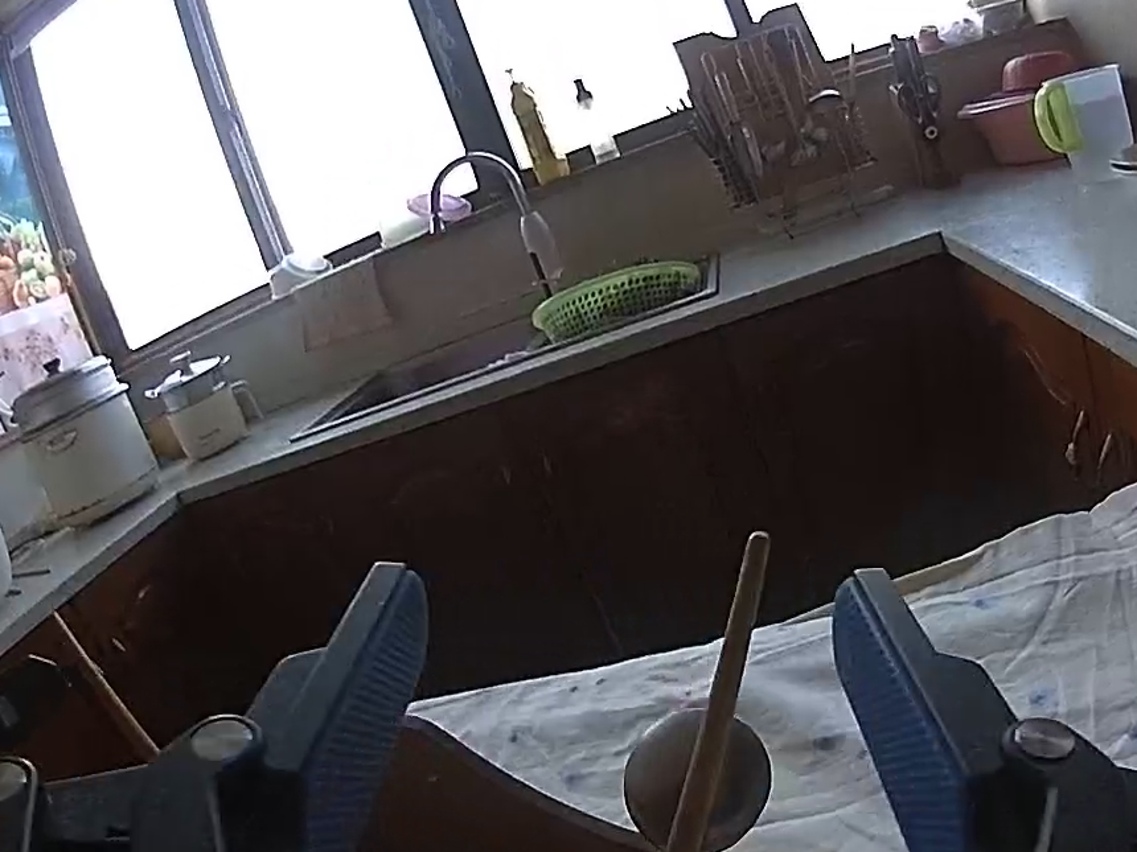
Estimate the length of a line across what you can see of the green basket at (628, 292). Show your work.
Actual size ≈ 26.8 cm
Opposite edges: (538, 329), (696, 264)
Size in pixels = sqrt((696 - 538)^2 + (329 - 264)^2) = 171 px
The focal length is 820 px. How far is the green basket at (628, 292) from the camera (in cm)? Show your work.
Distance = focal length * actual size / size in pixels = 820 * 26.8 / 171 = 128.5 cm
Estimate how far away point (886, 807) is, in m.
0.292
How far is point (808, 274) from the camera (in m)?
1.092
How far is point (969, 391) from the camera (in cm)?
108.3
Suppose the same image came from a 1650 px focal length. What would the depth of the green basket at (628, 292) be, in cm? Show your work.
Distance = focal length * actual size / size in pixels = 1650 * 26.8 / 171 = 258.6 cm
